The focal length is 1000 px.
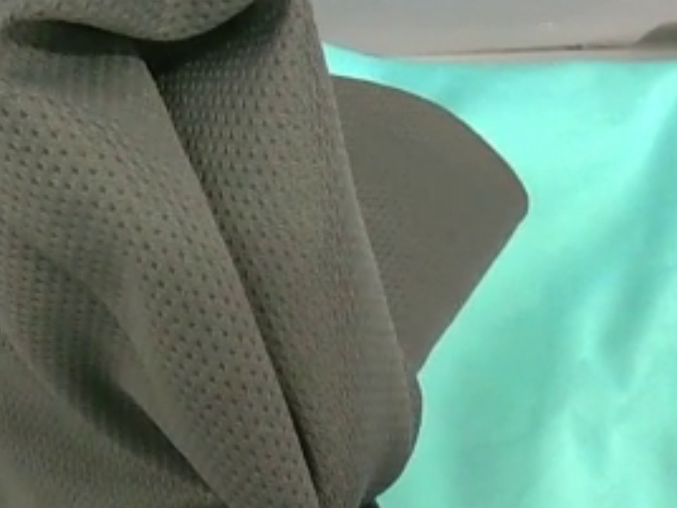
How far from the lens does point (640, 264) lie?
0.942ft

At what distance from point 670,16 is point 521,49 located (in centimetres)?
6.1

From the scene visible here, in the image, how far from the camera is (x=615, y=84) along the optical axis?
1.001ft

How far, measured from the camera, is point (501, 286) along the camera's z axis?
0.28 meters

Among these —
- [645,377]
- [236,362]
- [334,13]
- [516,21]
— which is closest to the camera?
[236,362]

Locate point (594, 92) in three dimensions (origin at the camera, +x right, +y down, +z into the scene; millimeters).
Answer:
(76, -47, 303)

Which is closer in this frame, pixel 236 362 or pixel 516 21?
pixel 236 362

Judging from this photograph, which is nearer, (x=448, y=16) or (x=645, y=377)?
(x=645, y=377)

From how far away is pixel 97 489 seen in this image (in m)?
0.14

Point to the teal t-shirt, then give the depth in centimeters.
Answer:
[612,372], 27.6 centimeters

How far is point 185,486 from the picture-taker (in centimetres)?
12.7

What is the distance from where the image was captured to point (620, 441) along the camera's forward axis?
27.2 centimetres

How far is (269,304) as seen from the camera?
0.346 feet

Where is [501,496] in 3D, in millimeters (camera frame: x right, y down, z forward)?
(44, 65, 261)

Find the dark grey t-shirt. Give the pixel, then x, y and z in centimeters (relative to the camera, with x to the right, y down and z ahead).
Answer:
[31,347], at (-4.0, 1.2, 12.7)

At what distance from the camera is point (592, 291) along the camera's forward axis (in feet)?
0.93

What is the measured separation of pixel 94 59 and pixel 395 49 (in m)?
0.27

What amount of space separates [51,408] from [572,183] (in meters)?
0.20

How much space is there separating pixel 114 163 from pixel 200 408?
0.090 ft
